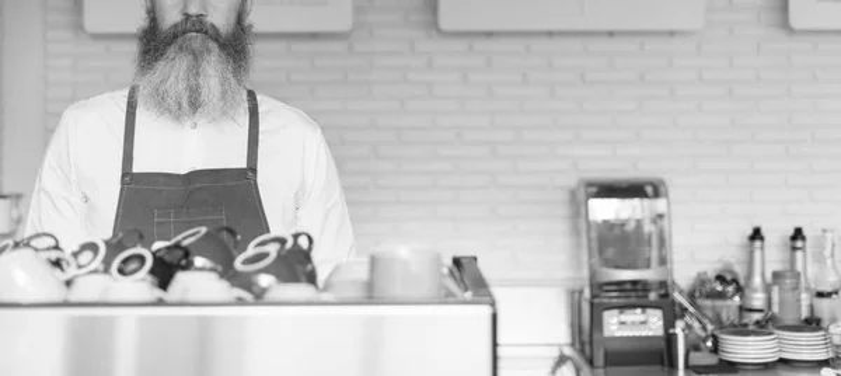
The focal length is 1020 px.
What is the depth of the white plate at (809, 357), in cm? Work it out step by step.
Endpoints: (779, 355), (830, 358)
Real span ≈ 19.6 cm
Span in pixels = √((830 - 779)² + (358 - 355)²) = 51 px
Depth = focal length × real span / span in pixels = 1020 × 19.6 / 51 = 392.0 cm
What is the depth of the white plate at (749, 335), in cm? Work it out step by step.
Endpoints: (715, 333), (775, 335)
Real span ≈ 23.2 cm
Span in pixels = √((775 - 715)² + (335 - 333)²) = 60 px
Depth = focal length × real span / span in pixels = 1020 × 23.2 / 60 = 394.4 cm
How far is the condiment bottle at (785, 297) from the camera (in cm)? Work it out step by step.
Endpoints: (785, 269), (786, 324)
Real span ≈ 23.2 cm
Span in pixels = √((786 - 785)² + (324 - 269)²) = 55 px
Depth = focal length × real span / span in pixels = 1020 × 23.2 / 55 = 430.3 cm
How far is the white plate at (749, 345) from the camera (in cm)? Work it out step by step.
Endpoints: (722, 345), (778, 346)
Real span ≈ 21.5 cm
Span in pixels = √((778 - 722)² + (346 - 345)²) = 56 px
Depth = focal length × real span / span in pixels = 1020 × 21.5 / 56 = 391.6 cm
